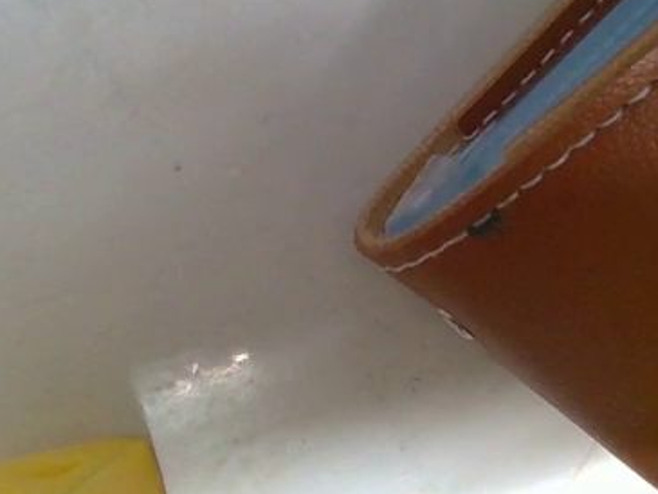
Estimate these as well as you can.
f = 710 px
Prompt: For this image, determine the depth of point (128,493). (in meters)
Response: 0.091

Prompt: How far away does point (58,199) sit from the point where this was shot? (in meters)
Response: 0.080

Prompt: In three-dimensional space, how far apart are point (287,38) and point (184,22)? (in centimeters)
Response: 1.1

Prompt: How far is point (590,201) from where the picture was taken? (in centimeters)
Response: 6.7

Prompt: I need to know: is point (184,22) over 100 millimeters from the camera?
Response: No.

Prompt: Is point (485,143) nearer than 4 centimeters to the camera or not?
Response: No.

